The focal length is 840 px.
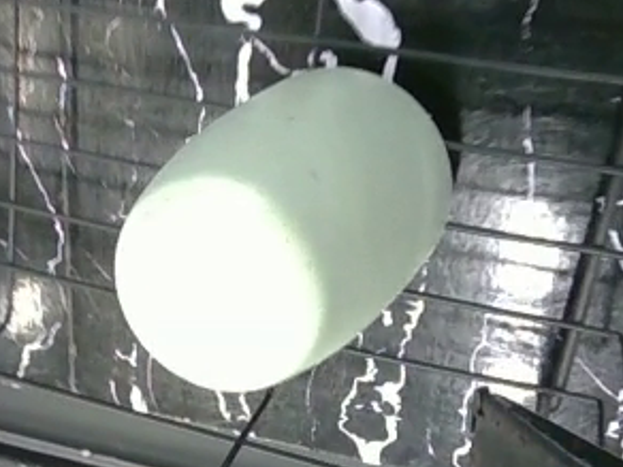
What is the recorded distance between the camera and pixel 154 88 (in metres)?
0.320

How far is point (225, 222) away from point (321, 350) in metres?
0.038

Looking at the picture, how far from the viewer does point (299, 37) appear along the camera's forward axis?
11.65 inches

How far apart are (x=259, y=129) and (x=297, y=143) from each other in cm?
1.1

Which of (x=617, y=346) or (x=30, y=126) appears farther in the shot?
(x=30, y=126)

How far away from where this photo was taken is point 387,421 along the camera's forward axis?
335 mm

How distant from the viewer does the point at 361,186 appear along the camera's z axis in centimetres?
20.9

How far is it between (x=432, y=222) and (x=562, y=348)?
0.087 meters

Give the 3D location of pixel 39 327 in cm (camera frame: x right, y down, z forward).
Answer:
(-12.3, 4.2, 36.8)

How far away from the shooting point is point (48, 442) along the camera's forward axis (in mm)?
391

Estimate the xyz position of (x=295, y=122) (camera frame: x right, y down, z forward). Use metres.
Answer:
(-0.004, -0.028, 0.217)

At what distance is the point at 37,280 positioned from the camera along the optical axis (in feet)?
1.181

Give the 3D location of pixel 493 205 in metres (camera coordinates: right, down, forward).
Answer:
(0.063, -0.009, 0.299)

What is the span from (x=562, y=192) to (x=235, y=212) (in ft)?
0.491

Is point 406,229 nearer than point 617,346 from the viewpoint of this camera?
Yes

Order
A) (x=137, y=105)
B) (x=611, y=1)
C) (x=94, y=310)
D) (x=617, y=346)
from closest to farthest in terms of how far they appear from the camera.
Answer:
(x=611, y=1)
(x=617, y=346)
(x=137, y=105)
(x=94, y=310)

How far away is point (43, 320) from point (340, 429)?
0.141m

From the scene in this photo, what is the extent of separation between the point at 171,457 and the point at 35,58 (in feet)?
0.601

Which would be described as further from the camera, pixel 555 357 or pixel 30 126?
pixel 30 126

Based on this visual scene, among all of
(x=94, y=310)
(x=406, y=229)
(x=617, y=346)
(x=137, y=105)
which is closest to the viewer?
(x=406, y=229)

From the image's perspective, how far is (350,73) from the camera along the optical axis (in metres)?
0.268

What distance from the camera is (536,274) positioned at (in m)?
0.303

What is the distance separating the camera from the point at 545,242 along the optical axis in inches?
11.61
